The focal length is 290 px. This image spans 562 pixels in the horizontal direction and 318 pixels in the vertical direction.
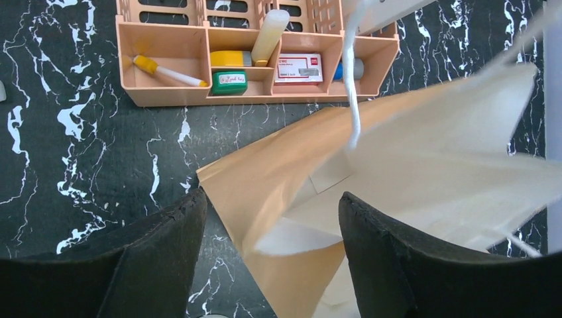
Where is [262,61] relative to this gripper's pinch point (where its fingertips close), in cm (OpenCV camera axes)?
(-1.3, -13.7, 19.3)

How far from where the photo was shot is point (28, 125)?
1.032ft

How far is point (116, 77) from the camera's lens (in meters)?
0.343

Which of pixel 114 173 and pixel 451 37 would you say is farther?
pixel 451 37

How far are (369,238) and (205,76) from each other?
269 mm

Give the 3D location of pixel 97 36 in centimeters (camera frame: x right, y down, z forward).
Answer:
(-21.2, -14.9, 33.7)

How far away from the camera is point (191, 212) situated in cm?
12.4

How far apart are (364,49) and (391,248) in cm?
36.3

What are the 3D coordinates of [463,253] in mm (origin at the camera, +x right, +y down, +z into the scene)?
(47, 23, 71)

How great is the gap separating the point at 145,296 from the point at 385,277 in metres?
0.071

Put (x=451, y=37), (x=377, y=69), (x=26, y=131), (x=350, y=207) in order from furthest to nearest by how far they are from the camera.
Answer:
(x=451, y=37) > (x=377, y=69) > (x=26, y=131) > (x=350, y=207)

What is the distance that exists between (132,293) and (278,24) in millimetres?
268

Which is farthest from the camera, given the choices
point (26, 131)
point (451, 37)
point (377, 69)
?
point (451, 37)

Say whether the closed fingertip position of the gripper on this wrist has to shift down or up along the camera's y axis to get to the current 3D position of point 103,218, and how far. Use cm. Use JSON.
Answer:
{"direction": "down", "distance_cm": 5.0}

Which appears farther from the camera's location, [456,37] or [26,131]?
[456,37]

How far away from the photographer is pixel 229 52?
0.332 metres

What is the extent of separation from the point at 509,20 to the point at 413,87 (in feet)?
0.939

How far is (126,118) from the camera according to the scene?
13.63 inches

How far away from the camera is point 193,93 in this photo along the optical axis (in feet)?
1.018

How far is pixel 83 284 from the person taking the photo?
0.055 metres

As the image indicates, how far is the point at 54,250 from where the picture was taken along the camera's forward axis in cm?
32.2

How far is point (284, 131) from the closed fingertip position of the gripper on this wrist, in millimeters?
253

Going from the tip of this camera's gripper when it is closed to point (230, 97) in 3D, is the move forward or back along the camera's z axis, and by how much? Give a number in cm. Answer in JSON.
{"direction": "forward", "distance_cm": 19.6}

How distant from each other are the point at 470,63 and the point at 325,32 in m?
0.333

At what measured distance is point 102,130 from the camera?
33.8cm

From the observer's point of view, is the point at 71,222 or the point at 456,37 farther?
the point at 456,37

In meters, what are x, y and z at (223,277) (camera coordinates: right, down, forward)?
(-0.070, 0.154, 0.382)
